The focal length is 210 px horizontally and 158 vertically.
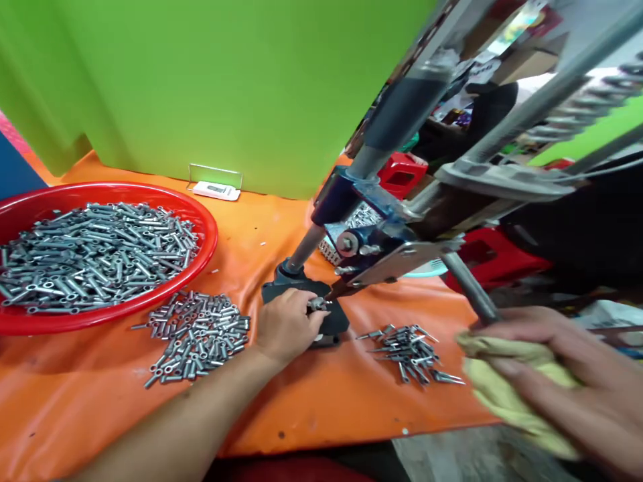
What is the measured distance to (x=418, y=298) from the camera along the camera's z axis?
1.661ft

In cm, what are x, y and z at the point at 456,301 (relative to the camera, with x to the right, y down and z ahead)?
(27.6, 17.3, 53.9)

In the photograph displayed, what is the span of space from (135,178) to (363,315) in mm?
718

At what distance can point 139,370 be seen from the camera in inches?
8.83

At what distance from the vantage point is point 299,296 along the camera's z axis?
0.983ft

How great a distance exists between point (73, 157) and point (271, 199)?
0.553 m

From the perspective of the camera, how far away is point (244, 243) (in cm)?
44.3

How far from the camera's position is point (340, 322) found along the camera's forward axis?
36.1 cm

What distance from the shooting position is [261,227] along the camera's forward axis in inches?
19.93

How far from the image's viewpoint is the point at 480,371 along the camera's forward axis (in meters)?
0.203

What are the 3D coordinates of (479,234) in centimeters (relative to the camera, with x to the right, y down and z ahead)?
(85.8, -5.2, 145.4)

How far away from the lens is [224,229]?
17.77 inches

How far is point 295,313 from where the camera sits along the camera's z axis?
278 millimetres

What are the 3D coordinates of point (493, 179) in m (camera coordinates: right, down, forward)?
(0.076, -0.038, 0.120)
